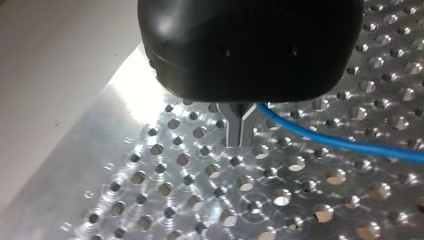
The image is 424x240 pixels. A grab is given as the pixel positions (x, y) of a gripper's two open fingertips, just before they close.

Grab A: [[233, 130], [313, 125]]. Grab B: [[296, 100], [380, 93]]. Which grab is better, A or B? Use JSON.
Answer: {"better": "A", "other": "misses"}

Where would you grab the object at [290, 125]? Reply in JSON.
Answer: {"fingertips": [[257, 163], [286, 91]]}

